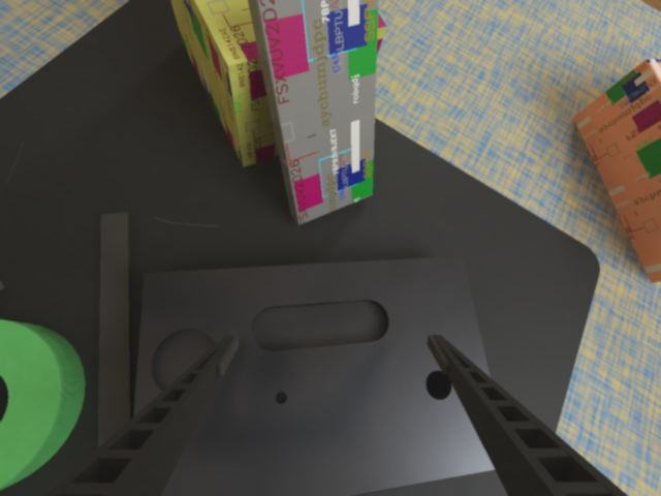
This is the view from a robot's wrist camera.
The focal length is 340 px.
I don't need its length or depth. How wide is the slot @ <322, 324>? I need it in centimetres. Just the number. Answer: 2.0
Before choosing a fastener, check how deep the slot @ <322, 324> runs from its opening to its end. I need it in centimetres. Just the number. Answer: 0.6
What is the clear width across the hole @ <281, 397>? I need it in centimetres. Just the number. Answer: 0.5
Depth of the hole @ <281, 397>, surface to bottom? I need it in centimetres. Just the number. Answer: 0.7
